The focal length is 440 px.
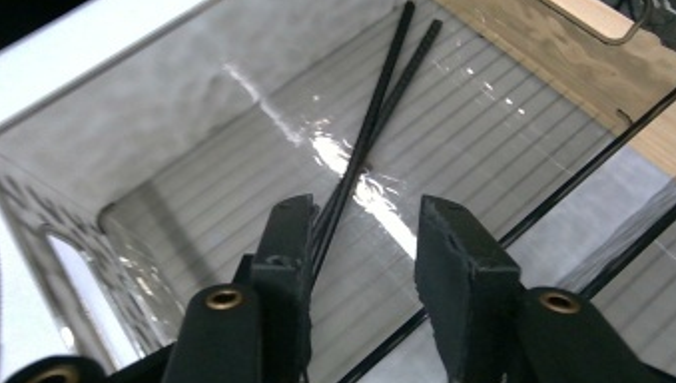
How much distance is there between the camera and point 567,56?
23.8cm

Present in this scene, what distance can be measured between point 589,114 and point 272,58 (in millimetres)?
172

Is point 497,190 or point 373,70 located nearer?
point 497,190

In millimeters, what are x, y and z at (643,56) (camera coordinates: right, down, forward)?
(144, -63, 209)

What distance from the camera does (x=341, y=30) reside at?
0.256 meters

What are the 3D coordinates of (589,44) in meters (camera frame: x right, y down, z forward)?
(0.129, -0.075, 0.227)

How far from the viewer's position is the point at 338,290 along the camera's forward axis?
7.99 inches

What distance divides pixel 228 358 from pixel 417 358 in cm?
15.1

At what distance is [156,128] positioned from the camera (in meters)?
0.215

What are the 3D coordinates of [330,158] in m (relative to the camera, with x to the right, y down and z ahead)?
(-0.005, -0.018, 0.233)

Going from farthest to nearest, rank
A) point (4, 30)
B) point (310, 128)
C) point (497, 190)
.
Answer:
point (4, 30), point (310, 128), point (497, 190)

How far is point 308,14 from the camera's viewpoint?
22.9cm

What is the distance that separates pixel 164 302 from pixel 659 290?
0.227 metres

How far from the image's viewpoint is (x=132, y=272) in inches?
8.35

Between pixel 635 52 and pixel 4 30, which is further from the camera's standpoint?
pixel 4 30

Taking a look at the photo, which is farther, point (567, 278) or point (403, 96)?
point (403, 96)

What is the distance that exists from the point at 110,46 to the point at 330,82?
0.150m

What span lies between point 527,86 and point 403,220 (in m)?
0.106

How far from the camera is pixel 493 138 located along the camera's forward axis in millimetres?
232

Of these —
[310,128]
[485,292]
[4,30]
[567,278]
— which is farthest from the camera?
[4,30]

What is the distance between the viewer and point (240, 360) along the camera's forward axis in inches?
2.19

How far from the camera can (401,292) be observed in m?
0.200

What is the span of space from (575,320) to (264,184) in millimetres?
182
